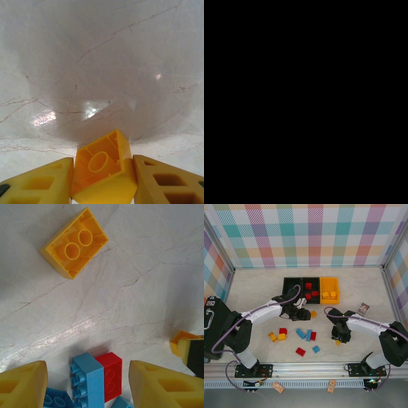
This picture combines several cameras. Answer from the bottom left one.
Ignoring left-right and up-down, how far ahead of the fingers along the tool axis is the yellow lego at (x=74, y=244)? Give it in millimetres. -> Approx. 70 mm.
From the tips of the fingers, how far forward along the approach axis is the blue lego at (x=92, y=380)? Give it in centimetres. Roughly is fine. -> 4 cm along the approach axis.
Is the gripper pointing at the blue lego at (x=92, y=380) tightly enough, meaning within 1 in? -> No
